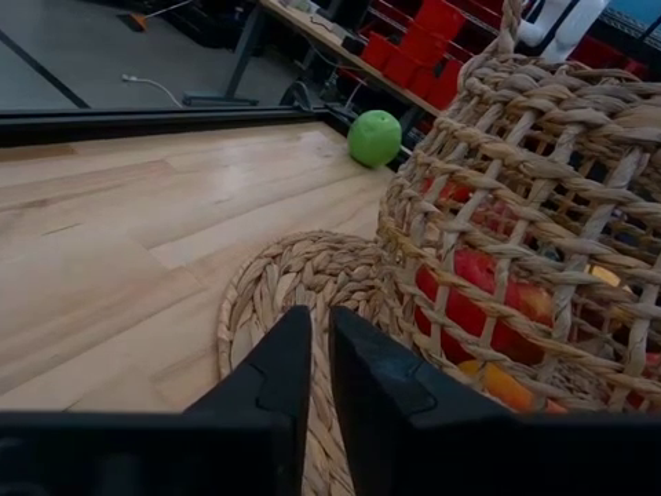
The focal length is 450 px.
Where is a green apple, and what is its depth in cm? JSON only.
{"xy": [375, 135], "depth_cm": 66.0}
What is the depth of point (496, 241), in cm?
19.4
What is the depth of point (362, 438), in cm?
7.8
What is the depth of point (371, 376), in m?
0.072
